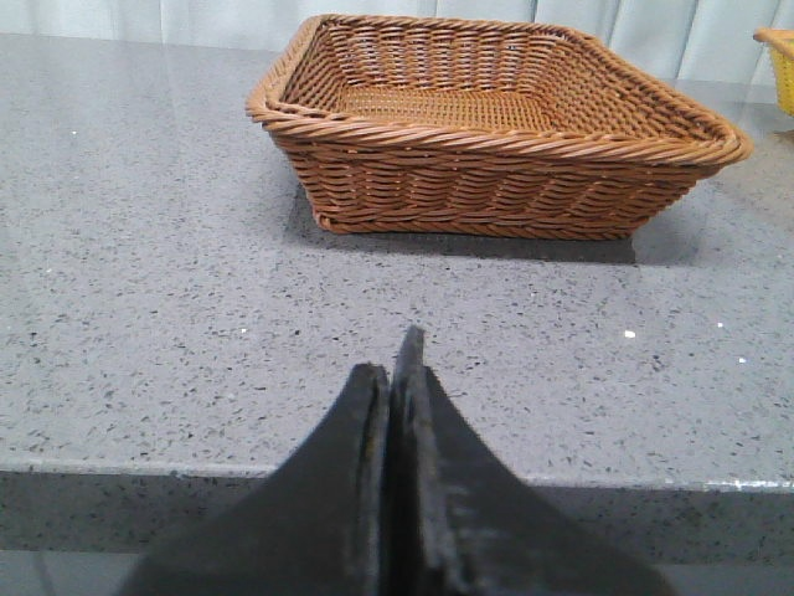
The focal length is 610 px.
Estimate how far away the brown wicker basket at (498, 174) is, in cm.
28.7
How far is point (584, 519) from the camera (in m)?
0.190
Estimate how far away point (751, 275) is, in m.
0.312
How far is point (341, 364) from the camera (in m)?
0.227
